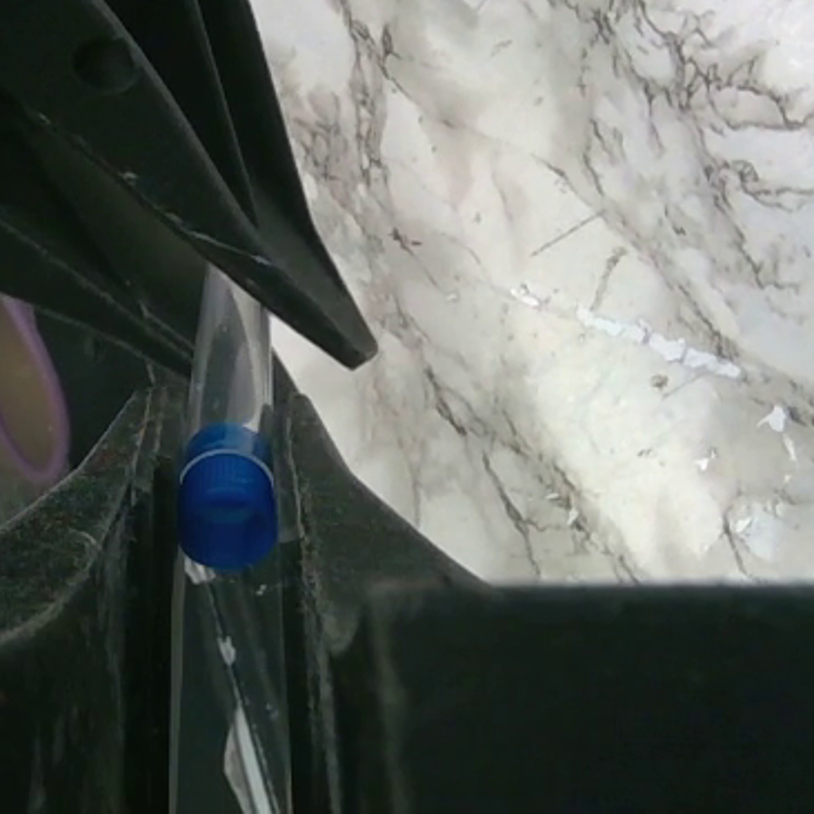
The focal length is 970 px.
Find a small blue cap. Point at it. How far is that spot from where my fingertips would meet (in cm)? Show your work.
Where the fingertips would meet: pixel (231, 409), depth ~ 14.9 cm
Small blue cap: pixel (230, 519), depth ~ 11.8 cm
Ahead = object depth - fingertip depth = 11.8 - 14.9 = -3.1 cm
Right of the fingertips ~ 0.1 cm
Down from the fingertips ~ 1.0 cm
Straight-line distance = sqrt(ahead**2 + right**2 + down**2) = sqrt((-3.1)**2 + 0.1**2 + 1.0**2) = 3.3 cm
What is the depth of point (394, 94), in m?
0.41
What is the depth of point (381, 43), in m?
0.42
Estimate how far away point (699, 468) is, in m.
0.33
